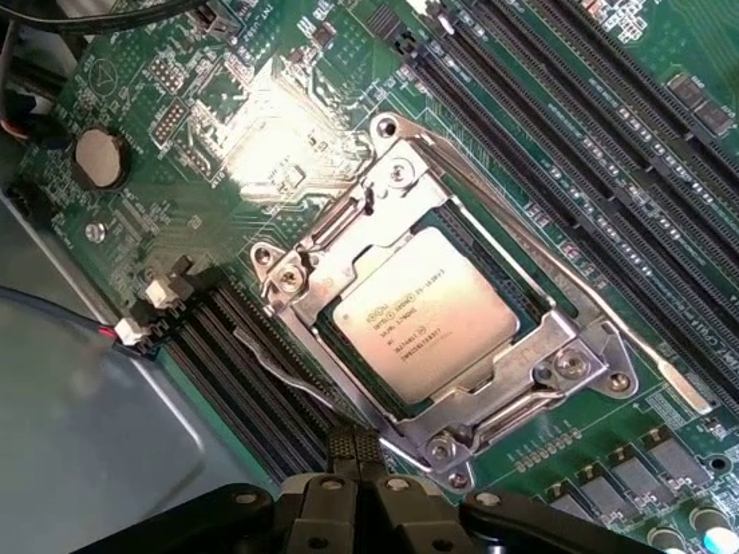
Please compare the round coin battery seen at (x=99, y=158) and the cpu seen at (x=427, y=308) and say which is nearer to the camera. -> The cpu.
Give the 3D distance separating the cpu seen at (x=427, y=308) and the round coin battery seen at (x=99, y=158). -> 12.1 centimetres.
How far off is the socket seen at (x=285, y=279) from whoever took this picture? -> 16.3 centimetres.
Grasp planning: width of the cpu seen at (x=427, y=308)? -> 4.1 centimetres.
How far away from the viewer does the thin lever seen at (x=674, y=382) sit? -> 13.4 centimetres.
